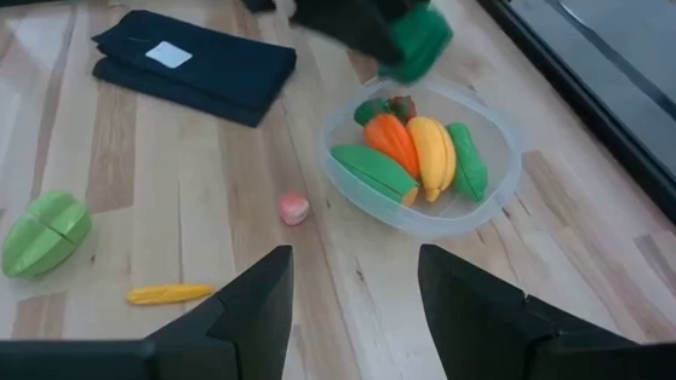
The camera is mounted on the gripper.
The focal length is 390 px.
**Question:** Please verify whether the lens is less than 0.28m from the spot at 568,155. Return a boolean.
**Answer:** False

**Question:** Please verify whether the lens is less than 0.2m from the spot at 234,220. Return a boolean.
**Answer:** False

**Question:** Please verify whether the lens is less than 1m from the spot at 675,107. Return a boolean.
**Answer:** False

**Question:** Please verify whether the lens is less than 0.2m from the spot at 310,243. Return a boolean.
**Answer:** False

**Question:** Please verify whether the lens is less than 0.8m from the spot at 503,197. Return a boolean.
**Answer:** True

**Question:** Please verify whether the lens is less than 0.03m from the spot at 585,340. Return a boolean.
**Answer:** False

